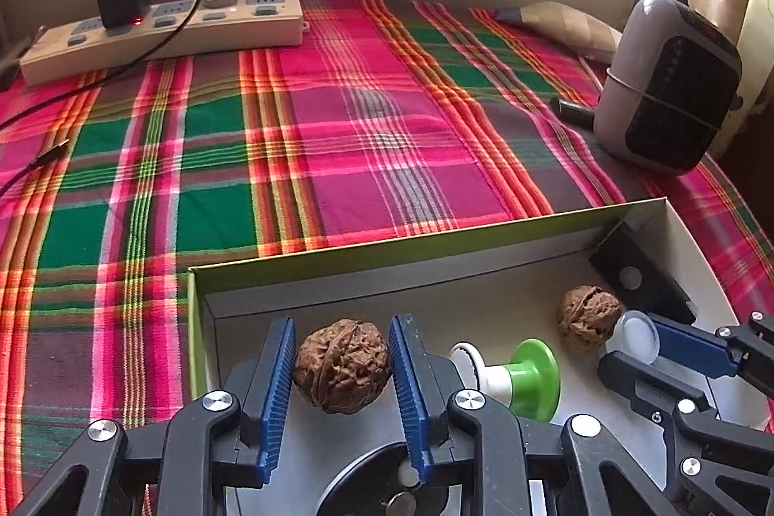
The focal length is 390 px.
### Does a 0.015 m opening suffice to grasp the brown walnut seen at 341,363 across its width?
No

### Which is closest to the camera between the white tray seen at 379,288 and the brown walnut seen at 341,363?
The brown walnut

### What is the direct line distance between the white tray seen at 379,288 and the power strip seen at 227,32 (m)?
0.23 m

